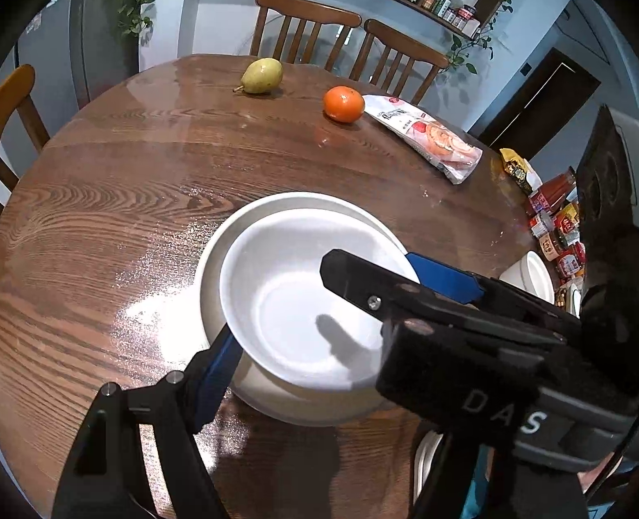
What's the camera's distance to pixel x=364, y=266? It's roughly 9.2 cm from the lens.
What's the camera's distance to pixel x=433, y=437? It's roughly 14.0 cm from the lens.
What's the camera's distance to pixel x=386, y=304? It's roughly 7.8 cm from the lens.
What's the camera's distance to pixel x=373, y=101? It's roughly 36.7 cm from the lens.
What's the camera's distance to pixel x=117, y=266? It's roughly 14.7 cm from the lens.
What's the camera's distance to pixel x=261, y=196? It's roughly 21.8 cm from the lens.
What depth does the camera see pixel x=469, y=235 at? 30.0 cm.
